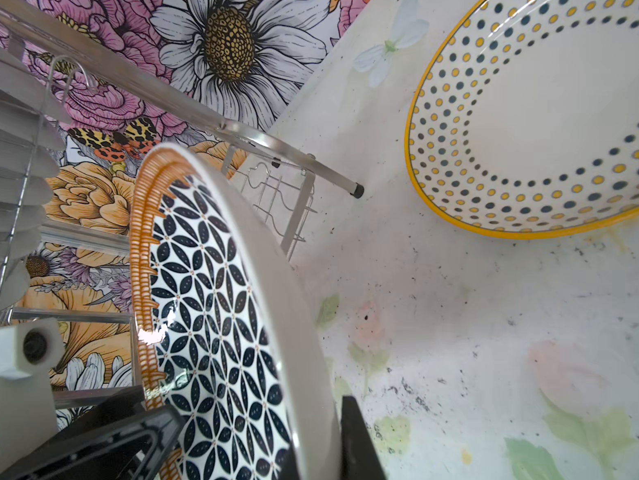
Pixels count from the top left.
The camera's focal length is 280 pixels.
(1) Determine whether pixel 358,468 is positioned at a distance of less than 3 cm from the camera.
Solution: no
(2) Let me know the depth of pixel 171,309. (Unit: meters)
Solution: 0.196 m.
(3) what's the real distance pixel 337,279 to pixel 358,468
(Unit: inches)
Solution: 10.9 in
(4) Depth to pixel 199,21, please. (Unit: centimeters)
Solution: That's 43.3 cm.
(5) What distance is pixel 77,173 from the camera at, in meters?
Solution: The depth is 0.628 m.
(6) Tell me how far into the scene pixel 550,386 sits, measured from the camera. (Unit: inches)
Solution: The depth is 6.6 in.
